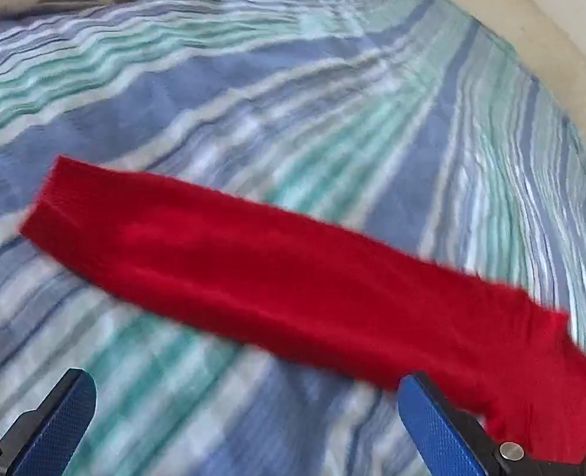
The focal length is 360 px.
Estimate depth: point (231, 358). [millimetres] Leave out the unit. 160
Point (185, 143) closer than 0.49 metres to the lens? Yes.
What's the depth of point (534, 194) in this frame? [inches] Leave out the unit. 28.3
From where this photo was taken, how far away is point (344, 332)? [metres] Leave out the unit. 0.194
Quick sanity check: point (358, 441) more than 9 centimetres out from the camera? Yes.
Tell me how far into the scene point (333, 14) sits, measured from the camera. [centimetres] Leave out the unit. 69.5
